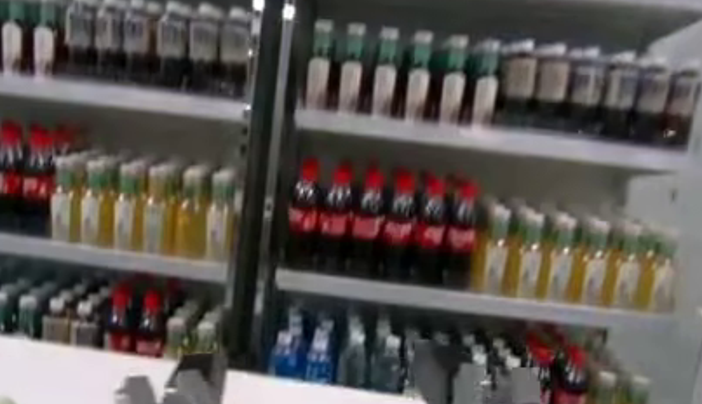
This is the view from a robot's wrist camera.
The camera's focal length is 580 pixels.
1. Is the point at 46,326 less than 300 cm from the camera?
Yes.
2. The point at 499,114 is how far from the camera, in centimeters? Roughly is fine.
131 cm.
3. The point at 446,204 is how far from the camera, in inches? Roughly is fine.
51 in.
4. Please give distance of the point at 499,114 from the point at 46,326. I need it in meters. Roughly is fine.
1.13 m.
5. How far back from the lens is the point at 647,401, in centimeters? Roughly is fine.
128 cm.
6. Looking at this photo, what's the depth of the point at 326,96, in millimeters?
1307 mm.
